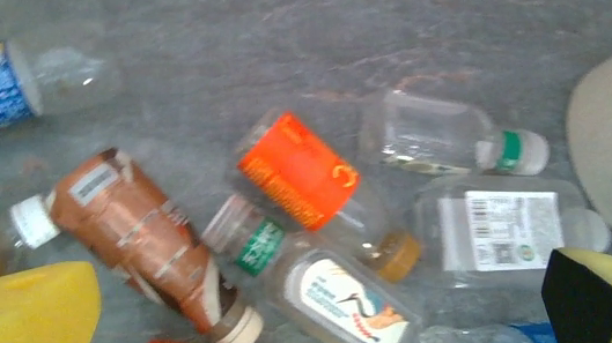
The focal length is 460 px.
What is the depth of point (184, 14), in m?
0.41
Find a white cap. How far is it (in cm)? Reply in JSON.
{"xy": [35, 228], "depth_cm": 28.0}
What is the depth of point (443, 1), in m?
0.49
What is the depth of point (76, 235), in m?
0.29
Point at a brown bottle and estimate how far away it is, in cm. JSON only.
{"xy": [107, 202], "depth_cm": 28.1}
